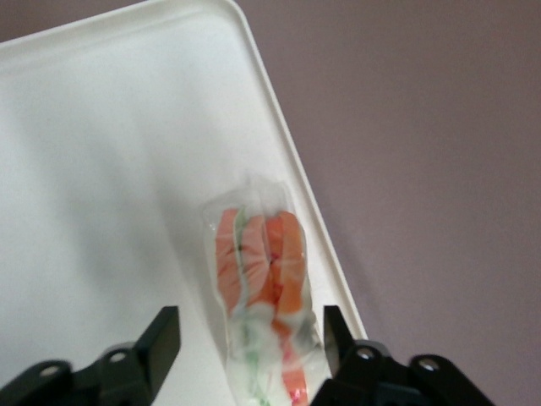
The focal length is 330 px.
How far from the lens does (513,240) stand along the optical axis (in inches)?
9.96

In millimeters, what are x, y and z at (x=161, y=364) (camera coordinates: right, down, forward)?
(-42, 60, 120)

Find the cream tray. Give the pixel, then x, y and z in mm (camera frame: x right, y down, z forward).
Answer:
[109, 170], at (-117, -23, 230)

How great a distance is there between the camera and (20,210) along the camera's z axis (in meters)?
0.223

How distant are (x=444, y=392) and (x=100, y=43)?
0.284 m

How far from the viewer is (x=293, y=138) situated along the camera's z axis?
9.63 inches

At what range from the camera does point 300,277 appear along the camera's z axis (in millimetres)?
193

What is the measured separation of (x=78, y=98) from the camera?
0.232 metres

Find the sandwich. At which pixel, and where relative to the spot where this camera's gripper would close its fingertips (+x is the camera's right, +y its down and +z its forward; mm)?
(260,278), offset (2, -10, 34)

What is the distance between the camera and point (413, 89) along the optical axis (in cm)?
25.5

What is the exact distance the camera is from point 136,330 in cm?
22.4

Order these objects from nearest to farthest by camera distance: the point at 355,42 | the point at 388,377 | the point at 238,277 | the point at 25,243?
the point at 388,377
the point at 238,277
the point at 25,243
the point at 355,42

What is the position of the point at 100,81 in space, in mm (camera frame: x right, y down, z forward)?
(-126, -88, 234)

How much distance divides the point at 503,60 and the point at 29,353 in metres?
0.416

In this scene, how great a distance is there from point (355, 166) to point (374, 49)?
0.095 metres

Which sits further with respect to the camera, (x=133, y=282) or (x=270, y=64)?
(x=270, y=64)

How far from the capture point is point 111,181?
0.230 meters

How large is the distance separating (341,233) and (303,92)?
11.0cm

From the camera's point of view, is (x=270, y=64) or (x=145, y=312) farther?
(x=270, y=64)
